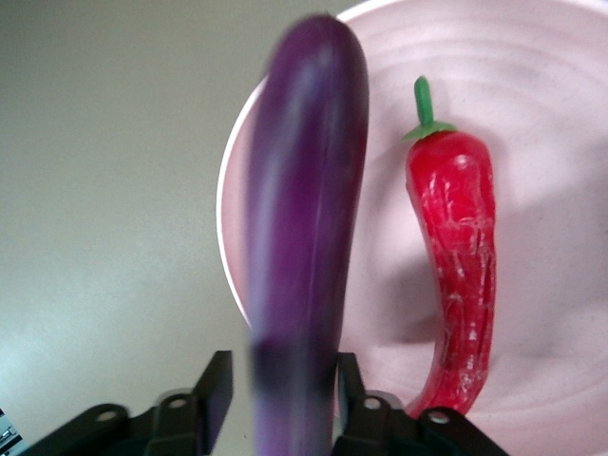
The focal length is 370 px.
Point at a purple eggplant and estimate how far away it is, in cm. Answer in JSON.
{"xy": [309, 140], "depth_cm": 11.3}
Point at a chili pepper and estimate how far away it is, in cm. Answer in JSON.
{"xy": [448, 168], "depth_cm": 11.9}
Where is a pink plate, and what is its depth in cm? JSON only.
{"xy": [516, 68], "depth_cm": 12.0}
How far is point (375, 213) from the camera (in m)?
0.165
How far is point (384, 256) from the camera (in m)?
0.169
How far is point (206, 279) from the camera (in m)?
0.236
